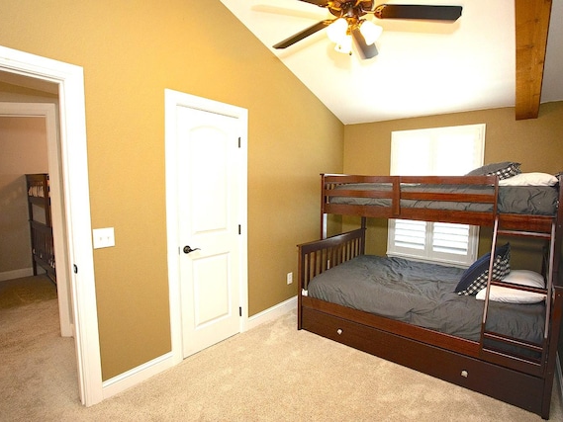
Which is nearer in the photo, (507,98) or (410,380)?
(410,380)

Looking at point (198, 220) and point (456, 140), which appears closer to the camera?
point (198, 220)

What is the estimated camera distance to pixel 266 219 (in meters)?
3.08

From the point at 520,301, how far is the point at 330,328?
5.10ft

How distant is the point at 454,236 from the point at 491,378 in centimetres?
180

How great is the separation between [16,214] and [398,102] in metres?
5.77

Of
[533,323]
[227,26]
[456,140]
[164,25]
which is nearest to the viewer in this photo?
[533,323]

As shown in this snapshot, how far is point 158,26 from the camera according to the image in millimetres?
2157

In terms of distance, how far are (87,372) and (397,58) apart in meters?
3.52

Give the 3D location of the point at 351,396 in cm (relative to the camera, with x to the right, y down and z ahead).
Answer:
(51, 133, 200)

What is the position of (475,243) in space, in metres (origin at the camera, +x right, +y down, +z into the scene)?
(2.30, 0.39, 3.25)

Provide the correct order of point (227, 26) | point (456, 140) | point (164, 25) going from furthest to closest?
point (456, 140) > point (227, 26) > point (164, 25)

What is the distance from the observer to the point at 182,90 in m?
2.31

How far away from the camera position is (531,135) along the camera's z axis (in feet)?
9.62

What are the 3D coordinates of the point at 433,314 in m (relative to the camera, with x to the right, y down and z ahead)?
(1.20, 0.81, 2.17)

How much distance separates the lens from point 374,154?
4.02m

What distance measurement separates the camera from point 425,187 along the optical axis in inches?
98.4

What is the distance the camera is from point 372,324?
8.07 feet

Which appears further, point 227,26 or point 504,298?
point 227,26

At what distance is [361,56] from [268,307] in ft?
8.52

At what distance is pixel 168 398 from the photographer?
203 cm

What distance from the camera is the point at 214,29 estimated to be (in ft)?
8.19

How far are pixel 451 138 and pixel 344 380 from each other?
118 inches
